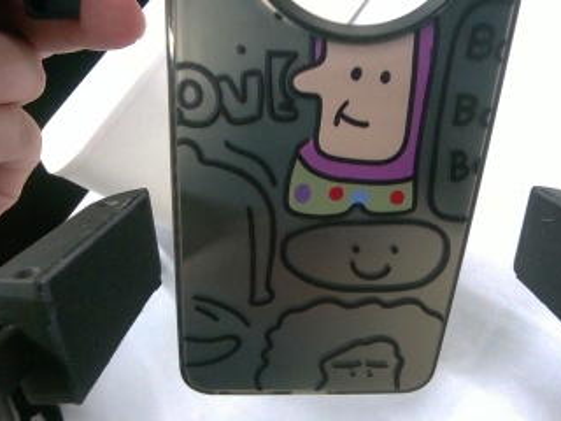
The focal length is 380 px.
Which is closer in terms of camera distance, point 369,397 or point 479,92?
point 479,92

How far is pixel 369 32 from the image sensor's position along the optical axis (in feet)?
0.285

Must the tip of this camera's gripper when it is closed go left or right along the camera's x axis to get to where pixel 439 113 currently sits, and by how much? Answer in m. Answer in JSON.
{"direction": "right", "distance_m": 0.022}

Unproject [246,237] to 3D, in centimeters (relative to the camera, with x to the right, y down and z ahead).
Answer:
(-0.9, 0.7, 10.5)

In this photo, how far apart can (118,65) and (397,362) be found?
9.23 inches

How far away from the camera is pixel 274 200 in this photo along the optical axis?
10.2cm

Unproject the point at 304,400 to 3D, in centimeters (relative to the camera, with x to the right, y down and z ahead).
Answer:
(1.1, 8.3, 16.6)

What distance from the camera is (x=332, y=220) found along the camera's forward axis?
10.3 cm

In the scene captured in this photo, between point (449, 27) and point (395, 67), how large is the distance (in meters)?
0.015

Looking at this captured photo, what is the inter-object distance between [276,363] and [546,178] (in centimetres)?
13.0

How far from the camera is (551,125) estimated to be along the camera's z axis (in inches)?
6.19

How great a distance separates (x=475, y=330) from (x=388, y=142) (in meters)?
0.088

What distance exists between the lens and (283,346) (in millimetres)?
115

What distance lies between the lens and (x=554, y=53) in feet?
0.567

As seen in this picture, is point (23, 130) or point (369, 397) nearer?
point (23, 130)

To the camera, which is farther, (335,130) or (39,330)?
(335,130)

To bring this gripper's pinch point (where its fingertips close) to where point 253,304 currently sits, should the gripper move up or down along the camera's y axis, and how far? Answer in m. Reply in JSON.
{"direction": "down", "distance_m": 0.021}

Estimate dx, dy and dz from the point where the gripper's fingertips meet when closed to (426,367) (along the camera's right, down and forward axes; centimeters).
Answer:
(2.9, 4.4, 0.7)

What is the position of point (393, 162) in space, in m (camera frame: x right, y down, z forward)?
(0.030, -0.013, 0.097)

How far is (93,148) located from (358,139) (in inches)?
6.58

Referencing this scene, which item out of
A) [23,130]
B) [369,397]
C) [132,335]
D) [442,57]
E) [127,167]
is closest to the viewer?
[442,57]

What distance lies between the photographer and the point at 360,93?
3.61 inches

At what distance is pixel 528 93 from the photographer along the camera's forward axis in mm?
171

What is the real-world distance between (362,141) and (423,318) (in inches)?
2.24

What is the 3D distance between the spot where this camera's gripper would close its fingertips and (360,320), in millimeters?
27

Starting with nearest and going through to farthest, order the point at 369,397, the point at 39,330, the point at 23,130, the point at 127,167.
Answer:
1. the point at 39,330
2. the point at 23,130
3. the point at 369,397
4. the point at 127,167

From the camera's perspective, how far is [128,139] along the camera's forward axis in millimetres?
221
